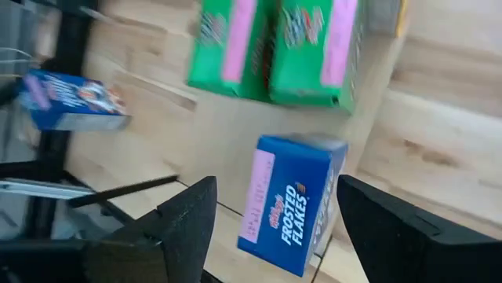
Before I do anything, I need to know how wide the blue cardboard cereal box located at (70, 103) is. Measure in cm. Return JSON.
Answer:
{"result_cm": 8.0}
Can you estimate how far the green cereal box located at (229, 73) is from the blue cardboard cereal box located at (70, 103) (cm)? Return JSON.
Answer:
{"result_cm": 30.6}
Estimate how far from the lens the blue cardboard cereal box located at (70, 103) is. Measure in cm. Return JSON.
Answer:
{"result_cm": 34.5}
